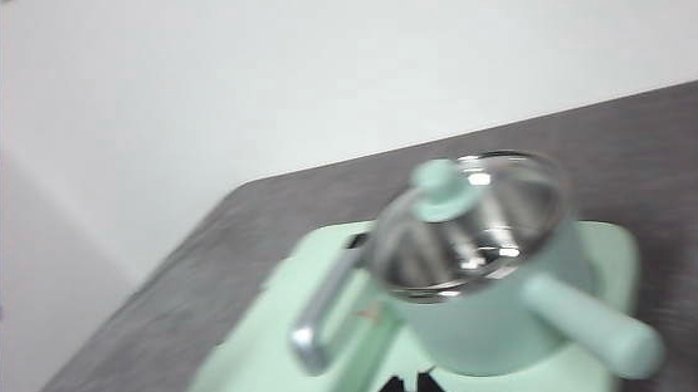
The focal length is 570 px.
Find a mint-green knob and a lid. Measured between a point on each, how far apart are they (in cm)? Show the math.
Mint-green knob: at (449, 194), depth ~ 39.1 cm
Lid: at (474, 215), depth ~ 40.1 cm
Offset in the image plane ~ 2.3 cm
Depth offset = 40.1 - 39.1 = 1.0 cm
Total distance = sqrt(offset in the image plane**2 + depth offset**2) = sqrt(2.3**2 + 1.0**2) = 2.5 cm
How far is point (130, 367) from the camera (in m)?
0.77
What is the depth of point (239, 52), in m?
0.93
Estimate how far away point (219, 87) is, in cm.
99.4
